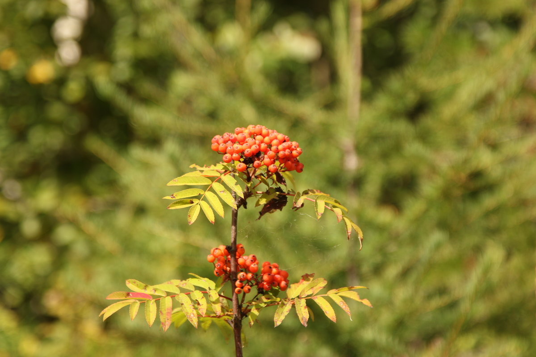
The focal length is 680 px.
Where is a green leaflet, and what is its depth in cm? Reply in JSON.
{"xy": [128, 295], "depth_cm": 71.1}
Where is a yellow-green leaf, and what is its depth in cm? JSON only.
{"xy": [190, 180], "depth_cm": 69.2}
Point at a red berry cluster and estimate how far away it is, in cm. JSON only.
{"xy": [259, 149], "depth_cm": 67.3}
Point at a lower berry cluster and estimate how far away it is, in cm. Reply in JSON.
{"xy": [248, 271], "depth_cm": 70.0}
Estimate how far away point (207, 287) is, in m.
0.694
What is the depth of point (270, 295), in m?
0.687
